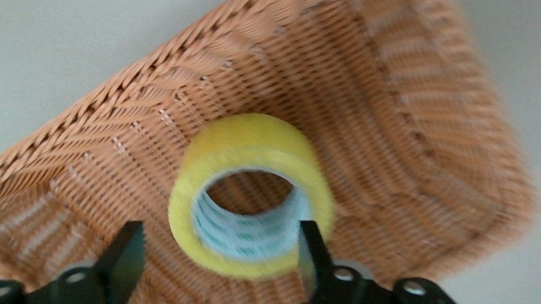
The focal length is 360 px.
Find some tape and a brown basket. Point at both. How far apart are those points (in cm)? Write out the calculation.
Tape: pixel (246, 247), depth ≈ 26.4 cm
Brown basket: pixel (346, 45), depth ≈ 25.4 cm
Gap across the image ≈ 16.1 cm
Depth gap = 26.4 − 25.4 = 1.0 cm
Total distance = √(gap across the image² + depth gap²) = √(16.1² + 1.0²) = 16.1 cm
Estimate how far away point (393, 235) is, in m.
0.282
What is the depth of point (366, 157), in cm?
28.4
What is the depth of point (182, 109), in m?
0.268
